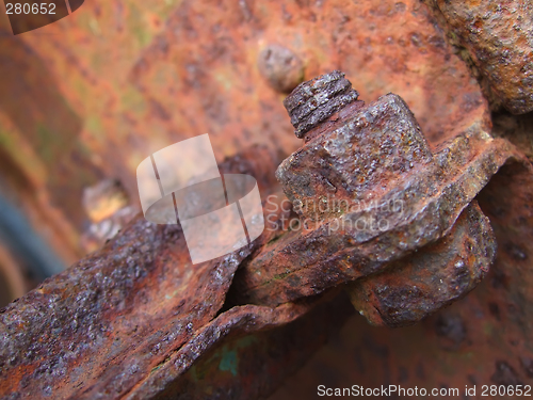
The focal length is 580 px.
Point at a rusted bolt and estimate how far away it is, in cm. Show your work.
Pixel: (377, 208)
Endpoints: (286, 106), (463, 293)
Size in the image = √((463 − 286)² + (293 − 106)²) = 257 px
Physical size ≈ 4.0 cm
Distance from the camera = focal length × physical size ÷ size in the image = 580 × 4.0 ÷ 257 = 9.0 cm
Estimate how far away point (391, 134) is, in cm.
8.9
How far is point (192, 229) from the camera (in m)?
0.118
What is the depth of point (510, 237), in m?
0.112
